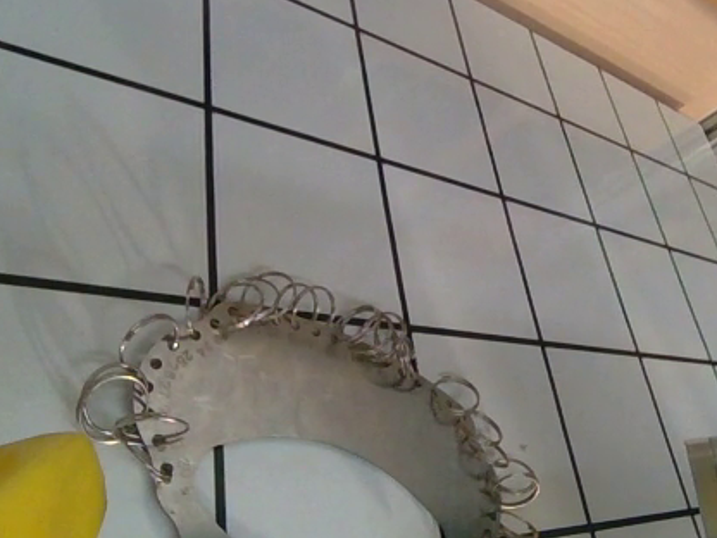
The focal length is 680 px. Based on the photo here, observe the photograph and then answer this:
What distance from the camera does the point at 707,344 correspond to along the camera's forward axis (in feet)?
1.68

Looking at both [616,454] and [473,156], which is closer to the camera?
[616,454]

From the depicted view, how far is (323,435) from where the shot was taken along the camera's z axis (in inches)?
11.11

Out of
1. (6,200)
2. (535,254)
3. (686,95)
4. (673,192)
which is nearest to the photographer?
(6,200)

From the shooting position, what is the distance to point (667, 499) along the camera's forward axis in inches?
15.56

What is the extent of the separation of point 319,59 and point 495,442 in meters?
0.23

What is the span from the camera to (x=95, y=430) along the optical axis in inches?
9.24

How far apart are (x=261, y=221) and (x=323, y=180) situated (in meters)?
0.05

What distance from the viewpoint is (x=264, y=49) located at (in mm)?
364

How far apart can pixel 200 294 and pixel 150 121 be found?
0.08 m

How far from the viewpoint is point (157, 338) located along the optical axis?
0.856 ft

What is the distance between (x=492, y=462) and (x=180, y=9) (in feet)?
0.88

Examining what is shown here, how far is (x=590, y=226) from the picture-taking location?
19.08 inches

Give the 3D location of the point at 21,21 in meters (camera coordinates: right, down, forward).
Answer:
(-0.138, -0.102, 0.286)

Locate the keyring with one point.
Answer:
(311, 433)

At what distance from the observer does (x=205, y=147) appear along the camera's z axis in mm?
313

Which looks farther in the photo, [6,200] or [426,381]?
[426,381]

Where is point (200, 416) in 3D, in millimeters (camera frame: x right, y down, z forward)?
(-56, 53, 258)
